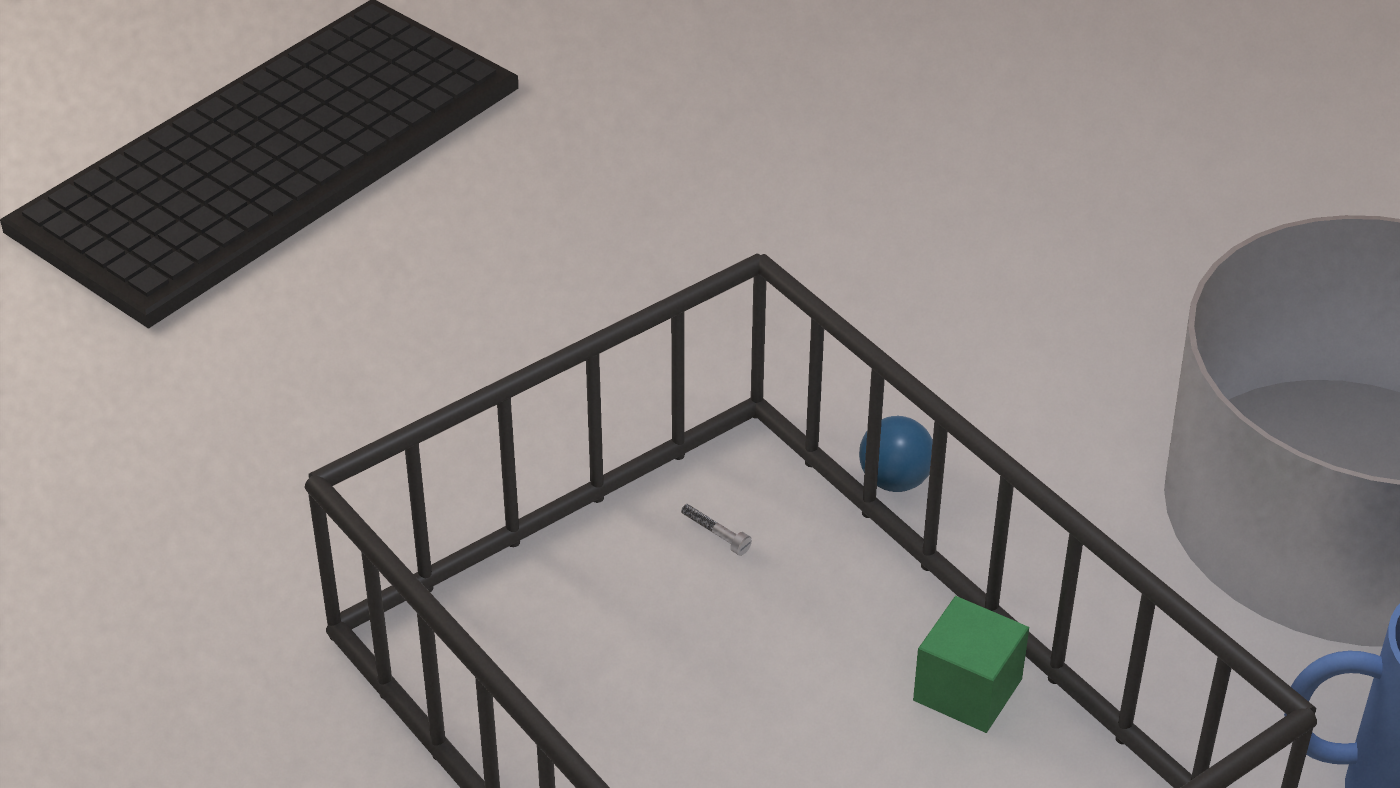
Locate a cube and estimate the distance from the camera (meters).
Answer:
(970, 663), 1.178 meters

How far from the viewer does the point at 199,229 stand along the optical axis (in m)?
1.45

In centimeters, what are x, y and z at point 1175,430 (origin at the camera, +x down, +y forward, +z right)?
(1.9, 127.9, 24.3)

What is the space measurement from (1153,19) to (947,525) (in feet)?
1.60

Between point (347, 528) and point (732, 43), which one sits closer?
point (347, 528)

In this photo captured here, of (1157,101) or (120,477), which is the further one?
(1157,101)

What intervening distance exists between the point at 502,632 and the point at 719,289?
8.04 inches

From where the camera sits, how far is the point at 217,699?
3.974ft

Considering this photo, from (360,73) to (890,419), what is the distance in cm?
45.6

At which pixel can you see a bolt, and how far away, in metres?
(718, 529), 1.284 metres

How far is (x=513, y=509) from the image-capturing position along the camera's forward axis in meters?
1.27

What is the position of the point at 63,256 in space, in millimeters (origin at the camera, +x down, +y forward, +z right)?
(-79, 1434, -364)

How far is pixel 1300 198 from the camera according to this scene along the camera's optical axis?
58.98 inches

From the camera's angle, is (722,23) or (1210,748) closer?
(1210,748)

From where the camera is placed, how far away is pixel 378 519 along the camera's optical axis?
1.30m

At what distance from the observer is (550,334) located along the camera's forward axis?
1.41 meters

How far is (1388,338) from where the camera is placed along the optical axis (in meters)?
1.35

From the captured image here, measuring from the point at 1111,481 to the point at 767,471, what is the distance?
182 millimetres

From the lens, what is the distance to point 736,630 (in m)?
1.25
